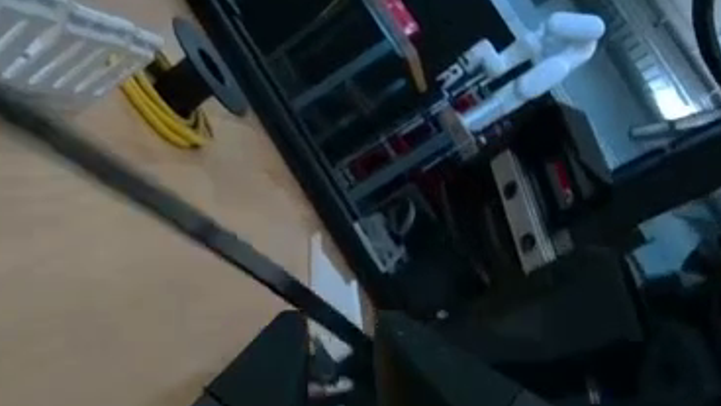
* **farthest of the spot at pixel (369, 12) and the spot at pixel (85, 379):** The spot at pixel (369, 12)
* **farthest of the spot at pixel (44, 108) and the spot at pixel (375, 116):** The spot at pixel (375, 116)
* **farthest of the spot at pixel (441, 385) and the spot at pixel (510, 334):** The spot at pixel (510, 334)
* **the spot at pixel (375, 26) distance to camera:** 297.2 centimeters
